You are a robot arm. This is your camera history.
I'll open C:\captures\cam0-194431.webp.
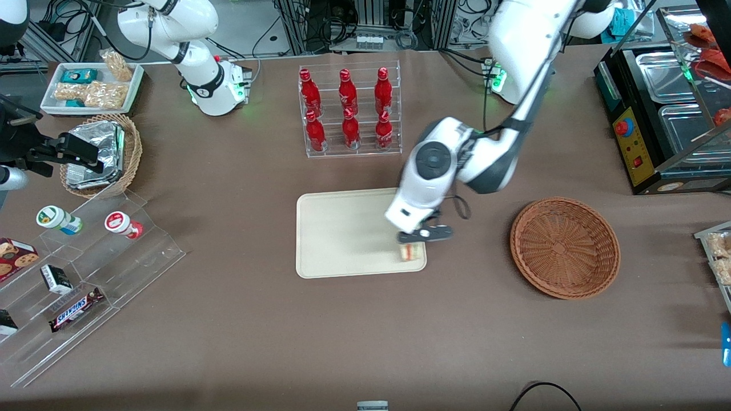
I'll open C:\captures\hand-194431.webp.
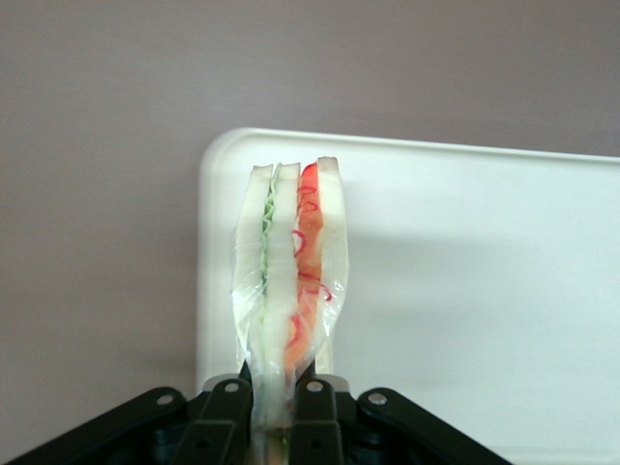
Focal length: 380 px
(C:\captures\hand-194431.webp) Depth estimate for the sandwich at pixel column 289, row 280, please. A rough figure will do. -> That's 0.14 metres.
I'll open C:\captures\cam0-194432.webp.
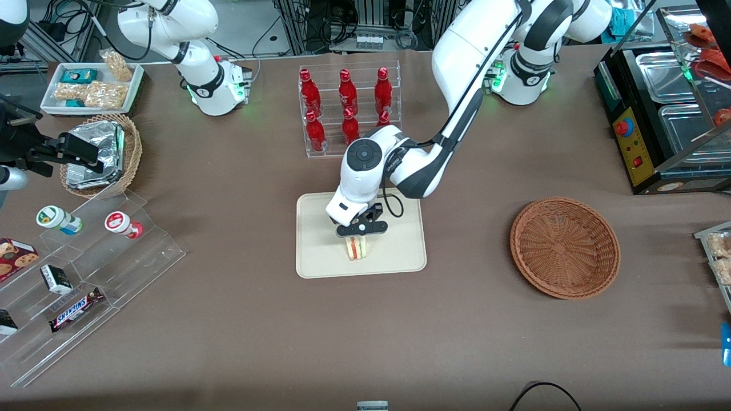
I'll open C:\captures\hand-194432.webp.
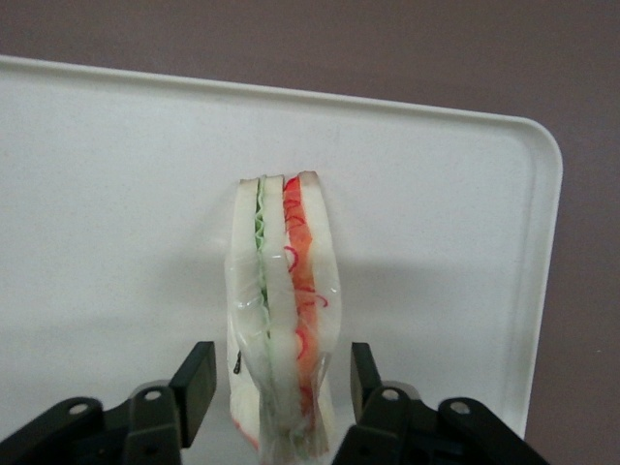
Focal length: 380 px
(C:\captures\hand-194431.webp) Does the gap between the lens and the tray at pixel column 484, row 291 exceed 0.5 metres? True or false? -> False.
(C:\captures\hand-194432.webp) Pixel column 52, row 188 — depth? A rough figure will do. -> Roughly 0.21 metres from the viewpoint.
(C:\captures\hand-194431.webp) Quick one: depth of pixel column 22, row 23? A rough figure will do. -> The camera is 0.25 metres from pixel column 22, row 23.
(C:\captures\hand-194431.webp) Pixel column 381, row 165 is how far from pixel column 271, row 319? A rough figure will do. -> Just about 0.18 metres.
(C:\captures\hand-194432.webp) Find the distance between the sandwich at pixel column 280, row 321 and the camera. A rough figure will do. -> Depth: 0.15 metres.
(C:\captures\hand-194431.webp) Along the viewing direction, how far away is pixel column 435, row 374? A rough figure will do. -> Its depth is about 0.31 metres.
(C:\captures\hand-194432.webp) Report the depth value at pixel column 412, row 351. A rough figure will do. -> I'd say 0.25 metres.
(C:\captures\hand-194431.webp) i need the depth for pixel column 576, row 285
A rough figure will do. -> Estimated at 0.30 metres.
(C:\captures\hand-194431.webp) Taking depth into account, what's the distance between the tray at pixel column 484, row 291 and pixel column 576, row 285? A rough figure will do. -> That's roughly 0.08 metres.
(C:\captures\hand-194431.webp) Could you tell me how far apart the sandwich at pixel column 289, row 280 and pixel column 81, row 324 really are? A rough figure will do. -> Close to 0.23 metres.
